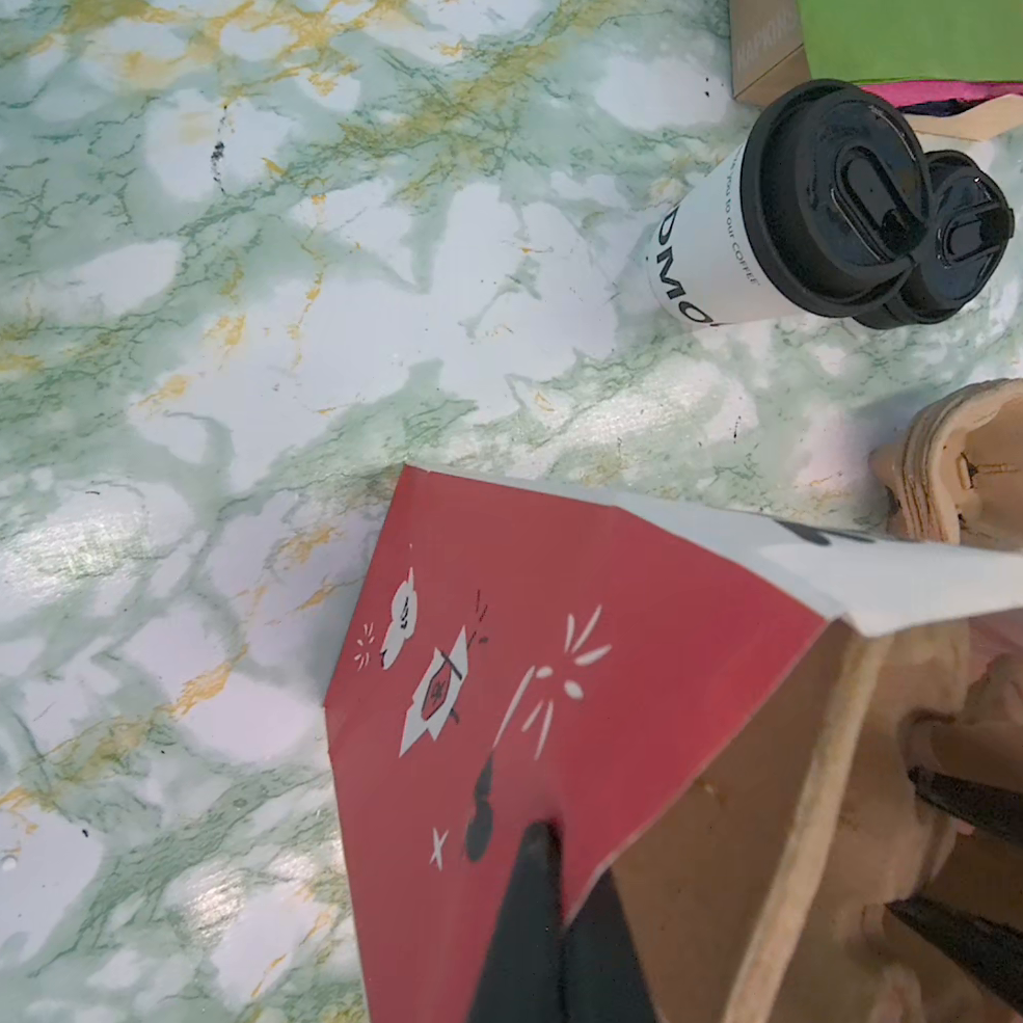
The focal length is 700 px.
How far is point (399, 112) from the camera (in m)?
0.329
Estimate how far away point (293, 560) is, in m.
0.310
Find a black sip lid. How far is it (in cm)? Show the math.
Position in the image: (876, 223)
Endpoints: (800, 305), (915, 136)
Span in pixels = sqrt((915 - 800)^2 + (305 - 136)^2) = 204 px
Actual span ≈ 8.1 cm
Distance from the camera = focal length * actual span / span in pixels = 700 * 8.1 / 204 = 27.8 cm
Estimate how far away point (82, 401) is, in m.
0.281
